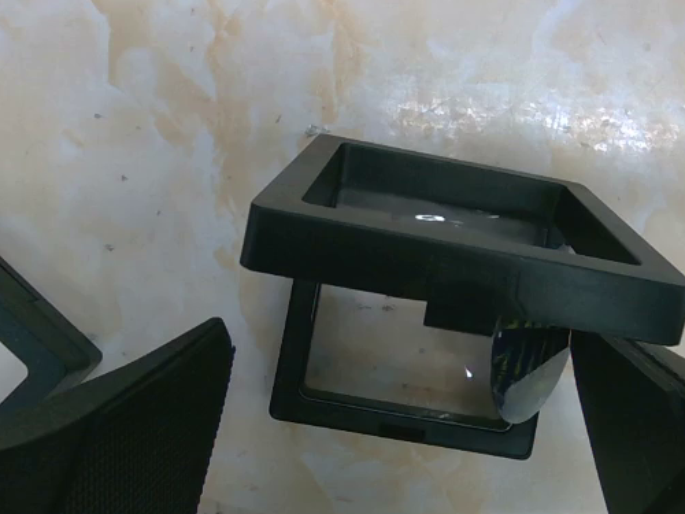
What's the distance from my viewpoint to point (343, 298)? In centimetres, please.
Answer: 16.4 centimetres.
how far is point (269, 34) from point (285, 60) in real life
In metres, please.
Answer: 0.008 metres.
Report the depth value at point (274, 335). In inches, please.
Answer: 6.5 inches.
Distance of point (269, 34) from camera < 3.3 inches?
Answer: No.
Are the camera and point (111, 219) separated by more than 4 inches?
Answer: Yes.
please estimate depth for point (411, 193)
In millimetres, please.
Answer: 149 millimetres.
